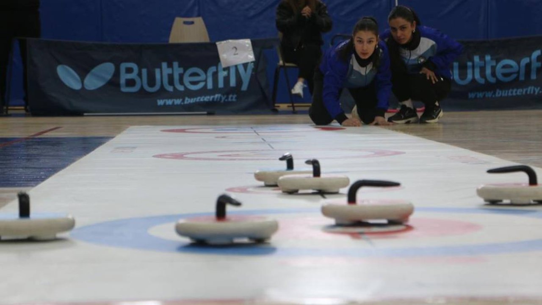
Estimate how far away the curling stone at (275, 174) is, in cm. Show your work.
Opposite edges: (254, 176), (311, 172)
Physical size ≈ 18.0 cm
Apparent size = √((311 − 254)² + (176 − 172)²) = 57 px
Focal length ≈ 1860 px
Depth = focal length × physical size ÷ apparent size = 1860 × 18.0 ÷ 57 = 587.4 cm
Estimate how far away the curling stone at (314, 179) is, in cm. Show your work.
Opposite edges: (278, 179), (349, 179)
Physical size ≈ 20.4 cm
Apparent size = 349 − 278 = 71 px
Depth = focal length × physical size ÷ apparent size = 1860 × 20.4 ÷ 71 = 534.4 cm
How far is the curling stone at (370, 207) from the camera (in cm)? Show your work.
Opposite edges: (320, 207), (413, 205)
Physical size ≈ 20.1 cm
Apparent size = √((413 − 320)² + (207 − 205)²) = 93 px
Depth = focal length × physical size ÷ apparent size = 1860 × 20.1 ÷ 93 = 402.0 cm
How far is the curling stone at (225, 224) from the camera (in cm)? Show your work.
Opposite edges: (174, 225), (277, 221)
Physical size ≈ 19.8 cm
Apparent size = √((277 − 174)² + (225 − 221)²) = 103 px
Depth = focal length × physical size ÷ apparent size = 1860 × 19.8 ÷ 103 = 357.6 cm
